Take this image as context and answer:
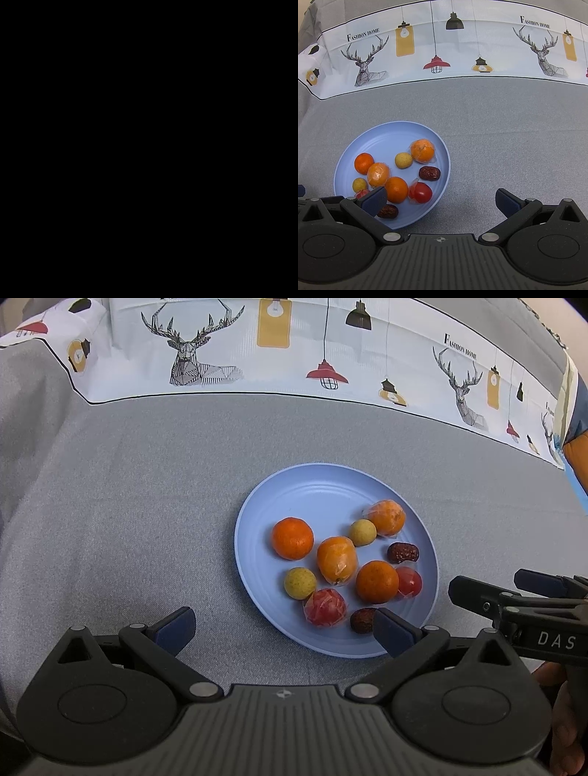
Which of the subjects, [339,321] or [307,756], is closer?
[307,756]

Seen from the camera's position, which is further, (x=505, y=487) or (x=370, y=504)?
(x=505, y=487)

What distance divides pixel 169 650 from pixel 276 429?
0.31 metres

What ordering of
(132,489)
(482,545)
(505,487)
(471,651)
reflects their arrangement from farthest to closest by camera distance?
(505,487) → (482,545) → (132,489) → (471,651)

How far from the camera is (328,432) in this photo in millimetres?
361

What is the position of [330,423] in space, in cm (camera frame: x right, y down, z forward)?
(6.5, -17.4, 37.2)

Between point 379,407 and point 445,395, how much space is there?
23.7 cm

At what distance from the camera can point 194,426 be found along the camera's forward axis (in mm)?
321

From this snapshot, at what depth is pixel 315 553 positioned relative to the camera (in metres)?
0.25

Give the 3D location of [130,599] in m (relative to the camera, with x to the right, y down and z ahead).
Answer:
(-0.133, 0.048, 0.202)

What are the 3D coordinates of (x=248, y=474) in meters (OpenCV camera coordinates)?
(-0.042, -0.075, 0.295)

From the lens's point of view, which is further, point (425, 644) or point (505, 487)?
point (505, 487)

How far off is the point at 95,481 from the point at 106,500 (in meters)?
0.04

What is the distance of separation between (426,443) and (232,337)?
1.283 ft

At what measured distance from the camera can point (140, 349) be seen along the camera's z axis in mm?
354

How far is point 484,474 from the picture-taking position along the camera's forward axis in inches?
15.96

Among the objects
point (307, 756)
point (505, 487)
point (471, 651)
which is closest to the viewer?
point (307, 756)

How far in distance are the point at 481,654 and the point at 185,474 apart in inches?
11.66

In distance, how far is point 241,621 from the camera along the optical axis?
213 mm

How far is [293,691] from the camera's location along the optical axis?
0.06 m

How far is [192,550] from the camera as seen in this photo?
9.31 inches

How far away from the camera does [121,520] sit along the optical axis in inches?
9.29

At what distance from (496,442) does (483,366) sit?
219 mm
